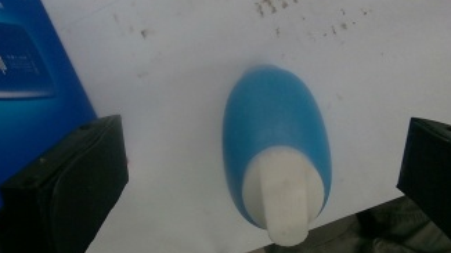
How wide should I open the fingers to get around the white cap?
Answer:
roughly 3.1 cm
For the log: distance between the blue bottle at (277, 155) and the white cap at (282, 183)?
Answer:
roughly 1.3 cm
